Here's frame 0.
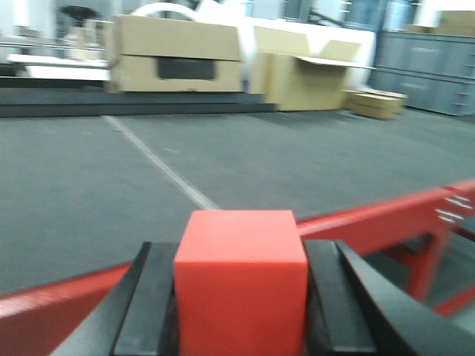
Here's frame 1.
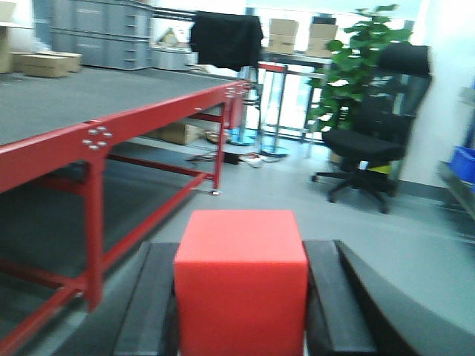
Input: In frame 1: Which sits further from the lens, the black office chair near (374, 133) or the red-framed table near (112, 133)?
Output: the black office chair
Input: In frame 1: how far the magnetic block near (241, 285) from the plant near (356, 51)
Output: 3.66 meters
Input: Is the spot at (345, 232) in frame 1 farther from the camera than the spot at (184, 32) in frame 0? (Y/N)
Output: Y
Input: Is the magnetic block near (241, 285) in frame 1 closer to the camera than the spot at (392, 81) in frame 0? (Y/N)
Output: Y
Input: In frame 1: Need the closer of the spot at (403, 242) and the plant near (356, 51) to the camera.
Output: the spot at (403, 242)
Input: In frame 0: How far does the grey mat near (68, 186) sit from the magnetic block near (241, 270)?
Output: 0.75 meters
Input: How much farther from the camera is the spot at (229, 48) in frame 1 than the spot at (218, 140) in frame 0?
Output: 1.50 meters
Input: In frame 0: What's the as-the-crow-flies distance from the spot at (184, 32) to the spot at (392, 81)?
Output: 1.83 meters
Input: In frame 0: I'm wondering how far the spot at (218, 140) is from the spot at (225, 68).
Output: 0.47 meters
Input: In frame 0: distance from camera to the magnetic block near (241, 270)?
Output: 0.09 meters
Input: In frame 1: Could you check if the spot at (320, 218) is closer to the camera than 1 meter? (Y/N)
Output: N
